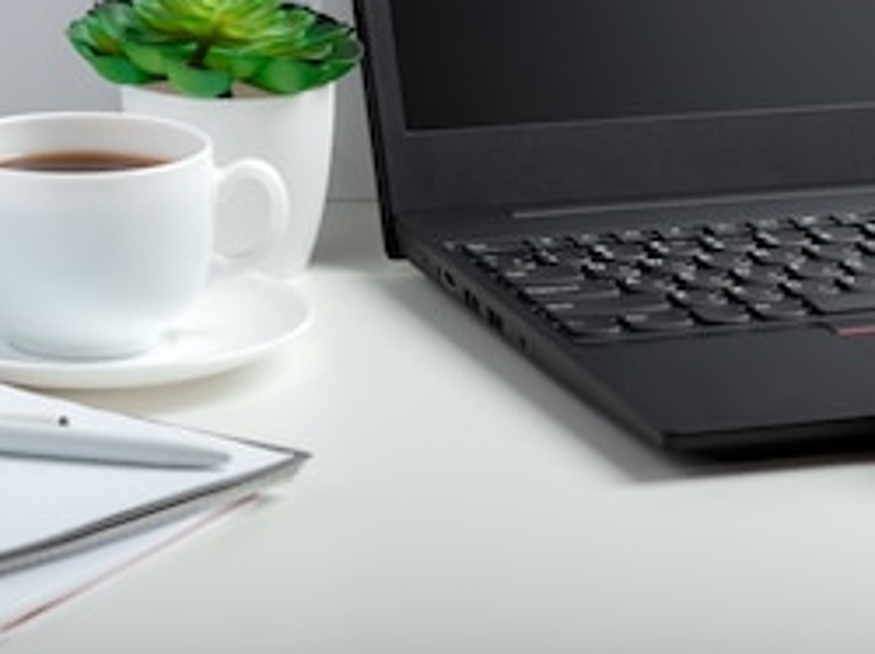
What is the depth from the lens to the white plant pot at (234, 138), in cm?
142.8
